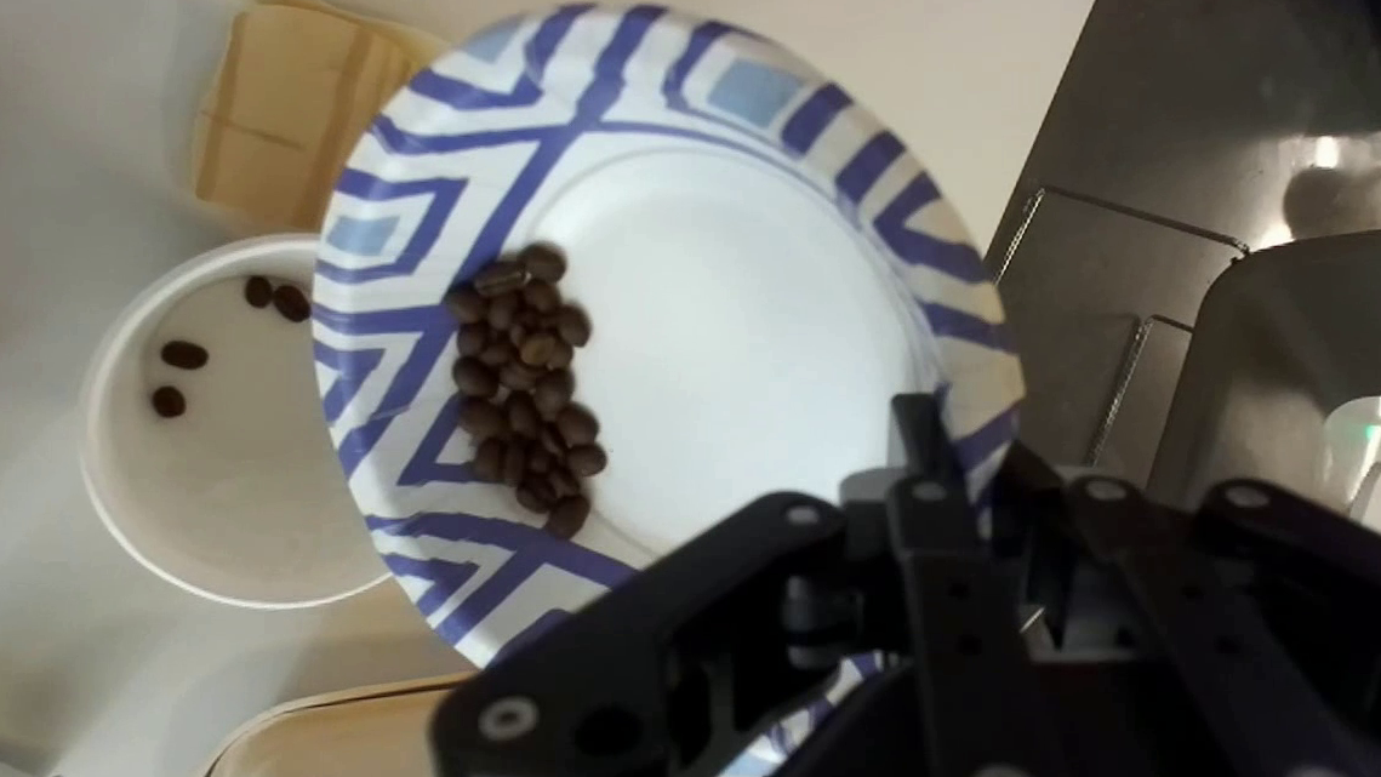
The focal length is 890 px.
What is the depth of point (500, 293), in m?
0.21
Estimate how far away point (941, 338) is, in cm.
14.2
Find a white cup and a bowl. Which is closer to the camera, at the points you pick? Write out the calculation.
White cup: pixel (235, 519), depth ~ 24.8 cm
Bowl: pixel (745, 336), depth ~ 20.3 cm
Depths: 20.3 < 24.8
Closer to the camera: bowl
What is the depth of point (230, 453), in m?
0.29
